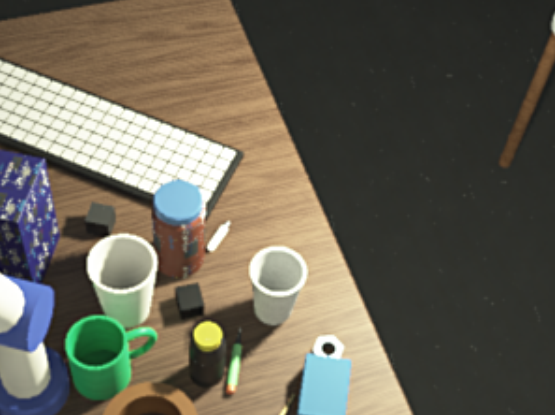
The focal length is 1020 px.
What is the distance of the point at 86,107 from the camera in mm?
1433

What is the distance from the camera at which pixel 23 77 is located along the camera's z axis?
1460 millimetres

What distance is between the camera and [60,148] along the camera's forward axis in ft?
4.559

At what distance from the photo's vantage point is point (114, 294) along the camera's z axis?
117.1cm

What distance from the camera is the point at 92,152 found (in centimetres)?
139.0

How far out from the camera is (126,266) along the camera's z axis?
49.25 inches

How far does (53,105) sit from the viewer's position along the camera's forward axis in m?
1.431

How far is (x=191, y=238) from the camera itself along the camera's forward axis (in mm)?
1233
